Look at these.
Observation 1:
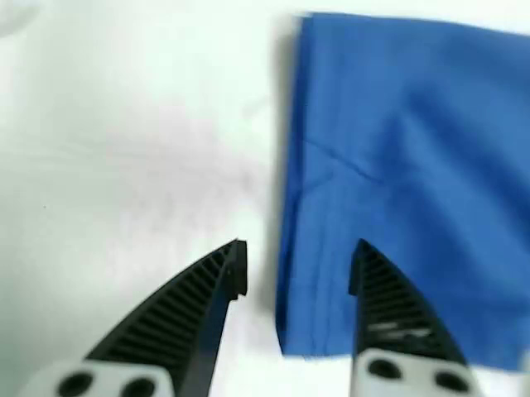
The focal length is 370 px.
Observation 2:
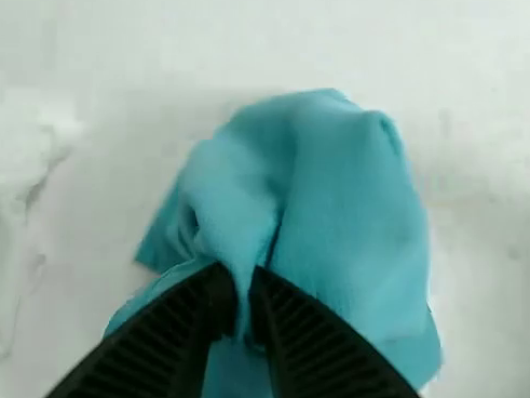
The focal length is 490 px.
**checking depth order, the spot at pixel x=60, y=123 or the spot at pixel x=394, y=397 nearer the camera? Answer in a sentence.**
The nearer to the camera, of the spot at pixel x=60, y=123 and the spot at pixel x=394, y=397, is the spot at pixel x=394, y=397.

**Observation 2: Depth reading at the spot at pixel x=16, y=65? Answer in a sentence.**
The spot at pixel x=16, y=65 lies at roughly 352 mm from the camera.

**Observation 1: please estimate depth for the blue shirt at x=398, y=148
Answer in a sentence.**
The estimated depth of the blue shirt at x=398, y=148 from the camera is 167 mm.

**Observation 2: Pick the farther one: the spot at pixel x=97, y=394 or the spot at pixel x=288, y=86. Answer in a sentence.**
Of the spot at pixel x=97, y=394 and the spot at pixel x=288, y=86, the more remote from the camera is the spot at pixel x=288, y=86.

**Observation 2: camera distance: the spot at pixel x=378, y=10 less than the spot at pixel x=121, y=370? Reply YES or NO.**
NO

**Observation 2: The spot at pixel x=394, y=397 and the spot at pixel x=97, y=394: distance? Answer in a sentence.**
Measured point to point, the spot at pixel x=394, y=397 and the spot at pixel x=97, y=394 are 52 mm apart.

